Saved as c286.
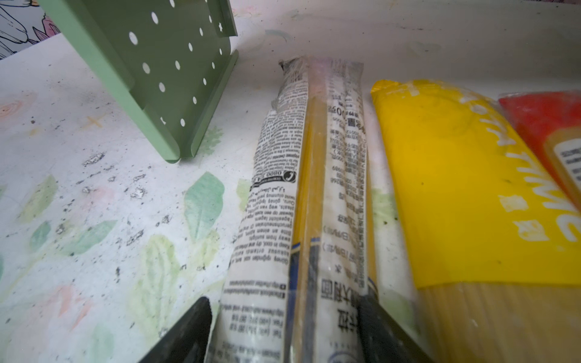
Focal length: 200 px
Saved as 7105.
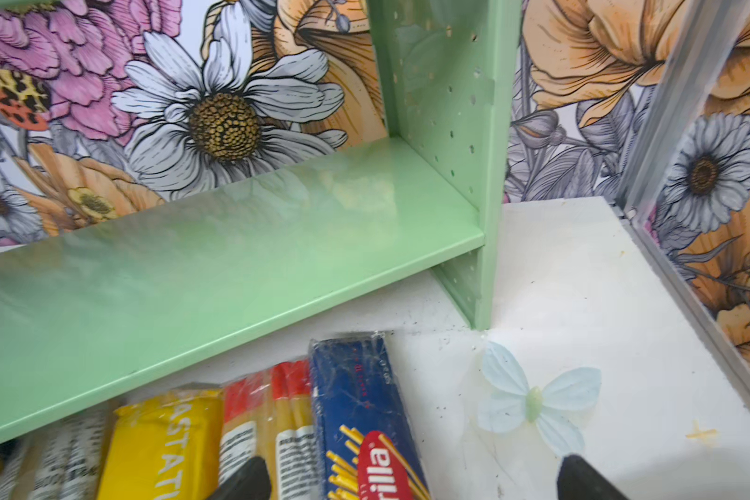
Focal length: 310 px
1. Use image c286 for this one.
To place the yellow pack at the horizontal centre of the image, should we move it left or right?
Left
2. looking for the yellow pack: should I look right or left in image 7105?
Left
